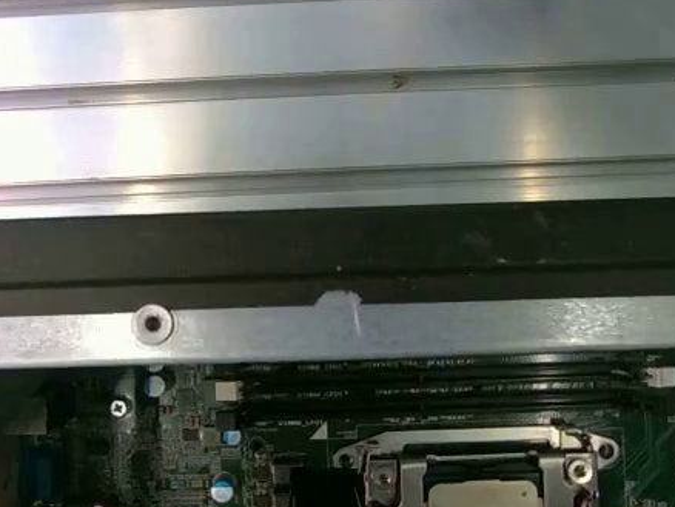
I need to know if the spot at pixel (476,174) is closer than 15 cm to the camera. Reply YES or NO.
NO

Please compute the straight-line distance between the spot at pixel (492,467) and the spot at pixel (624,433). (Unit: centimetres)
5.1 cm

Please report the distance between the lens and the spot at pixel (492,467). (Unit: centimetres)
22.0 cm

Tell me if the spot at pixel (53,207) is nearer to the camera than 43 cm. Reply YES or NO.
YES

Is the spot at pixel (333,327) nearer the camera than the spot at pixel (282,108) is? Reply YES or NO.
YES

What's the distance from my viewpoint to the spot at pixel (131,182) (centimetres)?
24.6 cm

